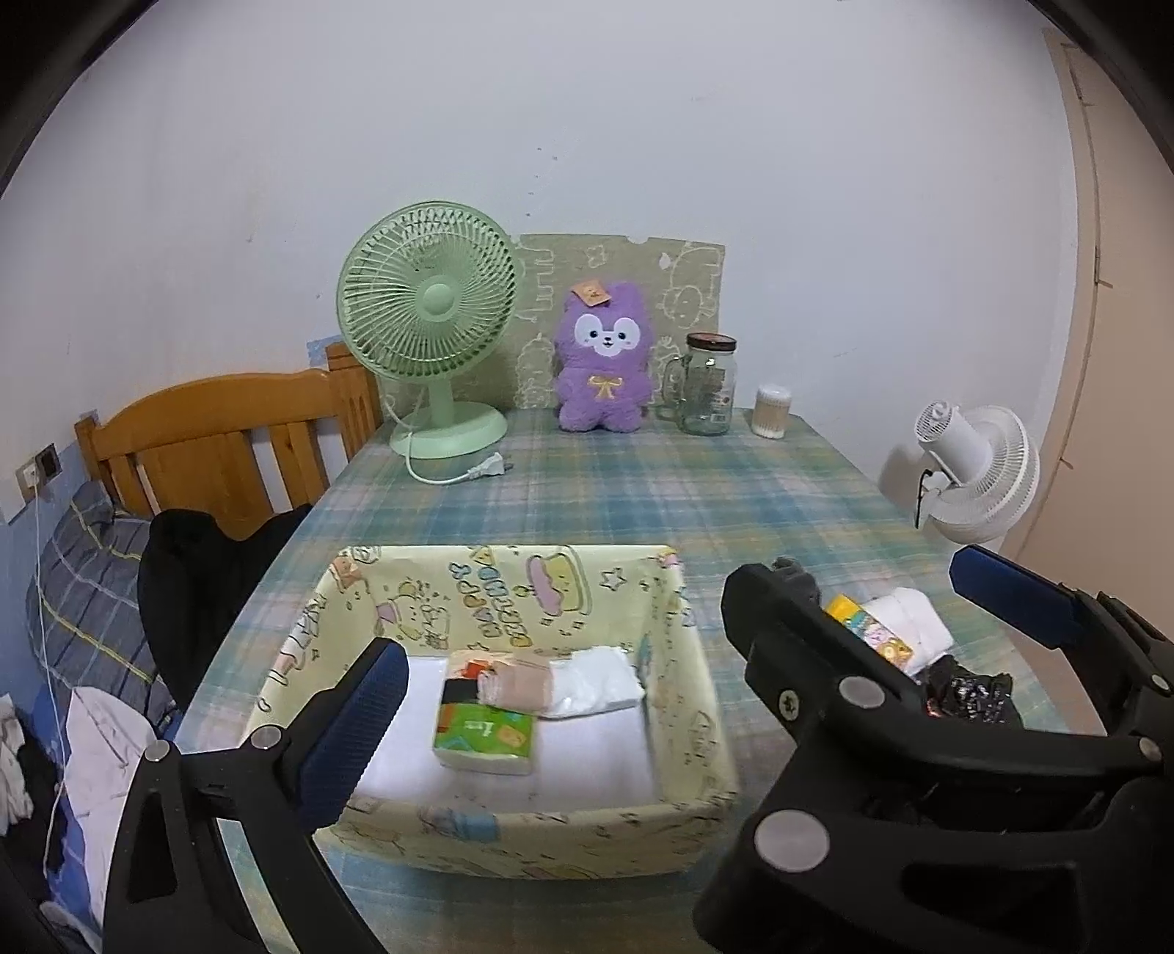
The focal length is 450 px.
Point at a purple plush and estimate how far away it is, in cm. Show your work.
Location: (605, 343)
Edges: (559, 356), (648, 356)
Apparent size = 648 - 559 = 89 px
Actual size ≈ 12.5 cm
Depth = focal length * actual size / apparent size = 450 * 12.5 / 89 = 63.2 cm
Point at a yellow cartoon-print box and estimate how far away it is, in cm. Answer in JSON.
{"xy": [499, 597], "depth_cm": 25.3}
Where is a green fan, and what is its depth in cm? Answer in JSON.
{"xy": [430, 282], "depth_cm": 41.3}
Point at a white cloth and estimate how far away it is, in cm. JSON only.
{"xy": [907, 610], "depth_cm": 28.9}
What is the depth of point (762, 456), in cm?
57.9
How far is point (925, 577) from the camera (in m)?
0.362
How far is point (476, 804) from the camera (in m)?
0.199
